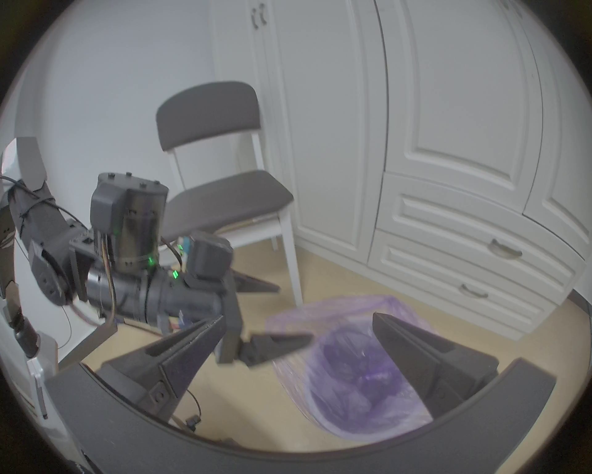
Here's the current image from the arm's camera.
Q: the depth at the surface at (232, 214)? (Unit: millimetres) Just the number.
A: 295
Q: Would you say the surface at (252, 305) sits under 300 mm away from the camera?
A: no
Q: Compute the depth of the surface at (201, 104) in camera coordinates. (Unit: millimetres) Just the number.
A: 407
Q: From this vantage point, how far off is the surface at (432, 304)? (Unit: millimetres) Just the number.
A: 475
Q: Is it the case that the surface at (180, 227) is closer to the camera than the surface at (310, 239)?
A: yes
Q: Say the depth of the surface at (357, 274). (Unit: millimetres) Just the number.
A: 678
Q: need distance the surface at (310, 239) to the surface at (180, 227)
(Unit: millimetres) Just the number.
A: 569
